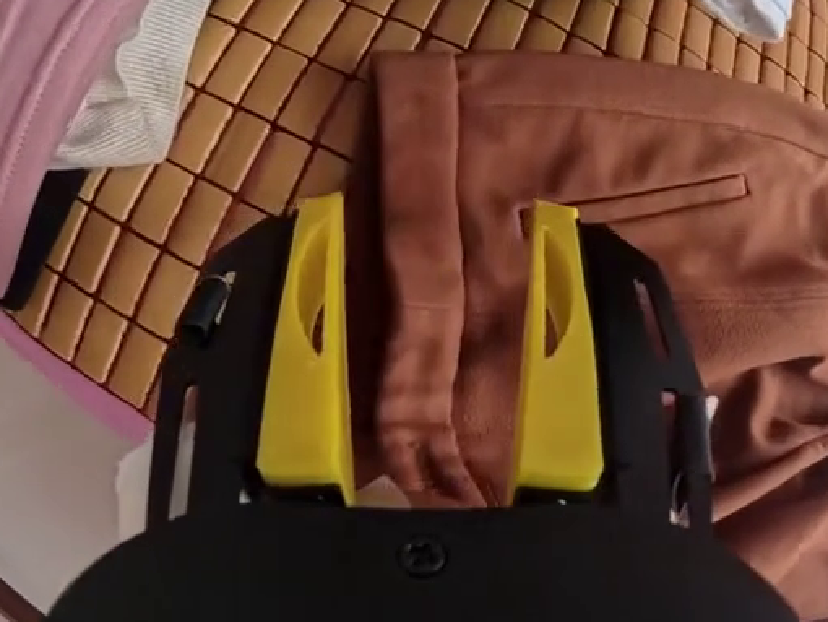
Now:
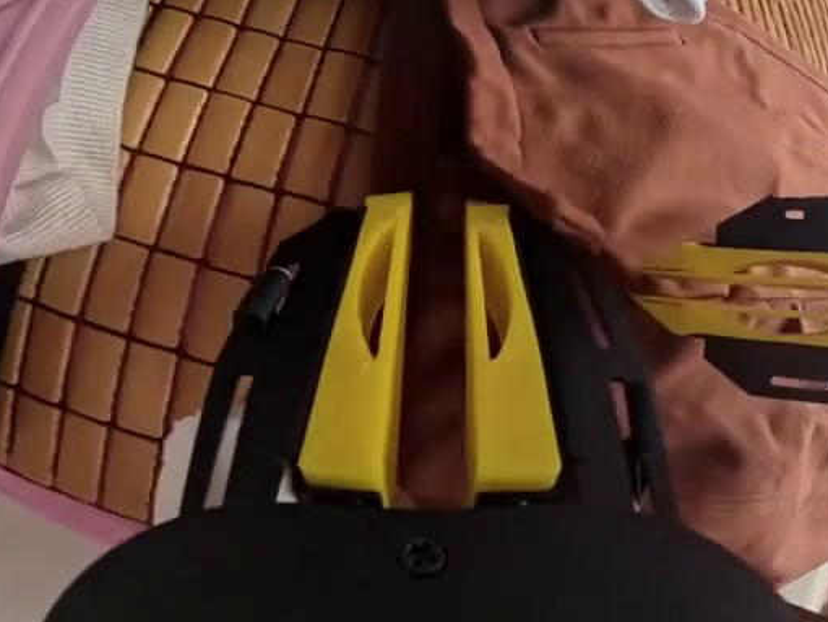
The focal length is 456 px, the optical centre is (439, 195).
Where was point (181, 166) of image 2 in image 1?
[235, 107]
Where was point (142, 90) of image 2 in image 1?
[214, 35]
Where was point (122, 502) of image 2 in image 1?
[127, 388]
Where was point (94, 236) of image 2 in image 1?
[149, 157]
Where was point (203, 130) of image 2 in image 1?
[261, 78]
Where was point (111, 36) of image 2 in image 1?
out of view
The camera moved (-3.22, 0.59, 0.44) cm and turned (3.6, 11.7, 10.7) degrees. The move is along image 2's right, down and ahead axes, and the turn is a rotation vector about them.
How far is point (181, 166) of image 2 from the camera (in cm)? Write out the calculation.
Match in image 1: (235, 107)
Lens distortion: too large to triangulate
Depth ≈ 18.4 cm
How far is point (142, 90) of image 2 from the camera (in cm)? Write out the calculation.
Match in image 1: (214, 35)
Lens distortion: too large to triangulate
Depth ≈ 18.5 cm
